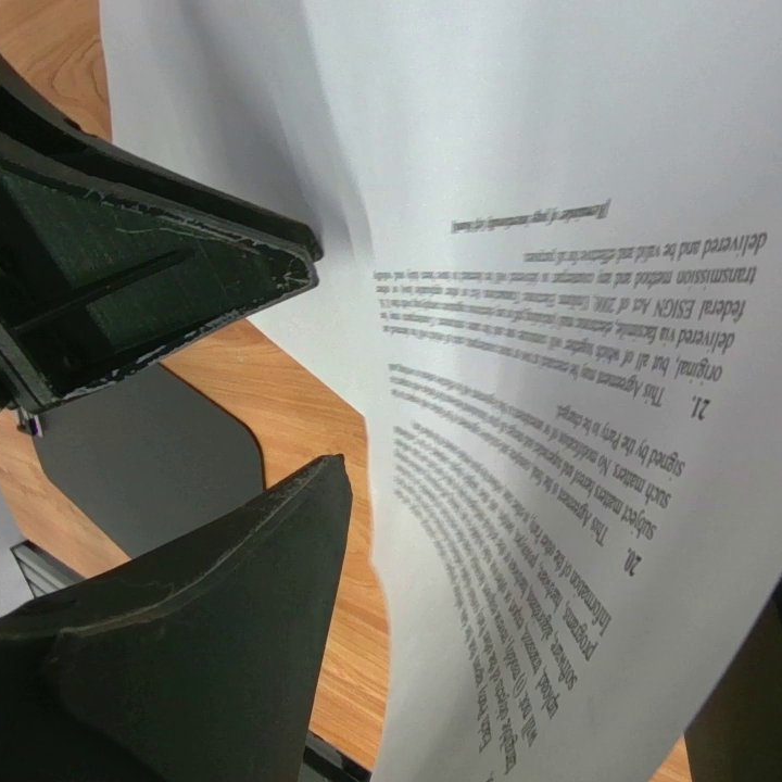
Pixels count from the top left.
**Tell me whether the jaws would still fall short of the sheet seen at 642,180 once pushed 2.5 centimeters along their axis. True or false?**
True

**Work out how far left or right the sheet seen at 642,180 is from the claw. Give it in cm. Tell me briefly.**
Maybe 3.3 centimeters to the right.

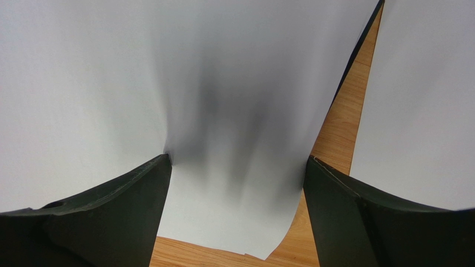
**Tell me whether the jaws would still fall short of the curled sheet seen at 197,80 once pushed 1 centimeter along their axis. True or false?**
True

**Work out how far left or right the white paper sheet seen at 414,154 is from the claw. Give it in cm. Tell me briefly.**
Maybe 11.9 centimeters to the right.

